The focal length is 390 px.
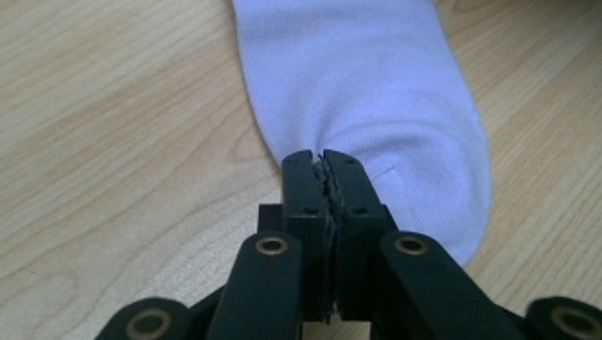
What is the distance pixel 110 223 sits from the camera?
0.10 m

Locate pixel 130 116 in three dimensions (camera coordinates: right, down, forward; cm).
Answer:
(-5.4, -1.7, 12.0)

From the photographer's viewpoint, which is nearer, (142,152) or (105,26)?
(142,152)

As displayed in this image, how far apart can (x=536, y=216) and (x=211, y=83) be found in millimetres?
113

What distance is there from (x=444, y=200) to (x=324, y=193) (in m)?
0.03

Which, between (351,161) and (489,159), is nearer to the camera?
(351,161)

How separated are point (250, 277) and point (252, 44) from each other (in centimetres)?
8.8

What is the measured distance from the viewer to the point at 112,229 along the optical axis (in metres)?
0.10

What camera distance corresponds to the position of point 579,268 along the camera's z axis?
0.12m

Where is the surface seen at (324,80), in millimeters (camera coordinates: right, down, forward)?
(7, -27, 119)

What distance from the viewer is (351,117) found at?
0.11 metres

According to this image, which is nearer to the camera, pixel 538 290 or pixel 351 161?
pixel 351 161

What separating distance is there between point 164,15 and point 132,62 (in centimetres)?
2.5

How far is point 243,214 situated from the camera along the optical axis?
11.1cm

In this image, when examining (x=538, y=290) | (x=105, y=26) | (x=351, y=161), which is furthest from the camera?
(x=105, y=26)

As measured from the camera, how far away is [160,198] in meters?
0.11

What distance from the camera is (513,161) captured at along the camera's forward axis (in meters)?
0.13

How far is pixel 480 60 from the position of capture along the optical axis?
155mm

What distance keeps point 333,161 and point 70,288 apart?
7.3 centimetres

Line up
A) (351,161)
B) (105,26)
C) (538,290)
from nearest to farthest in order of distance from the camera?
(351,161)
(538,290)
(105,26)

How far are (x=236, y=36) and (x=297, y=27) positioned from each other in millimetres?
23

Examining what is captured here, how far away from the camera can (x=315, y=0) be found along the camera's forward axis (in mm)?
140

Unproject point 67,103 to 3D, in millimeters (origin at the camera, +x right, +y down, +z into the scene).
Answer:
(-75, -21, 119)
